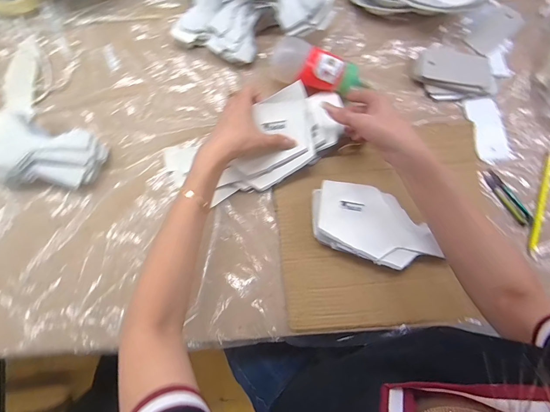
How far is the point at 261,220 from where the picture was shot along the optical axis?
46.7 centimetres

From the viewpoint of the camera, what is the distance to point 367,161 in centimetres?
49.5

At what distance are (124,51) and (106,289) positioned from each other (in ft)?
1.233

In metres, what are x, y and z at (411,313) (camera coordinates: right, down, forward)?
(0.191, 0.152, 0.452)

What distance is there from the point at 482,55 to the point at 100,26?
632 millimetres

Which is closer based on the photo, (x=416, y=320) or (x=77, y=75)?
(x=416, y=320)

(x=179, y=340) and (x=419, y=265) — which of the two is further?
(x=419, y=265)

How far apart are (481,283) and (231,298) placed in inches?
12.32

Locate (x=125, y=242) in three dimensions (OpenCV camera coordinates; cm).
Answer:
(-22.4, 5.4, 45.5)

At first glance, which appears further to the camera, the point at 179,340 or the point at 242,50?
the point at 242,50

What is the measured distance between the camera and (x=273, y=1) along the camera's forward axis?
466 millimetres

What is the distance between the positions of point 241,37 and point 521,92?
462 mm

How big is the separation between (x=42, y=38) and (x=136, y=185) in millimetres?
300

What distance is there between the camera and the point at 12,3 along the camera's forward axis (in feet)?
1.629

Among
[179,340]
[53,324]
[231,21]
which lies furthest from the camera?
[231,21]

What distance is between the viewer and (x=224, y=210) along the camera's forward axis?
46.6cm

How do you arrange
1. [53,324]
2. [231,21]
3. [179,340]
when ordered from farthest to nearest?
1. [231,21]
2. [53,324]
3. [179,340]

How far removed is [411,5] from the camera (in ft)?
1.682

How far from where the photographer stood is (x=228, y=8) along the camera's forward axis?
1.627 ft

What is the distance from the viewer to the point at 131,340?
29.2cm

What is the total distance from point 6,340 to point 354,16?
721 millimetres

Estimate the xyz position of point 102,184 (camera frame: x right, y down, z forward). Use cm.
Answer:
(-26.5, -3.2, 46.8)

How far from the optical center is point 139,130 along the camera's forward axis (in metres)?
0.484
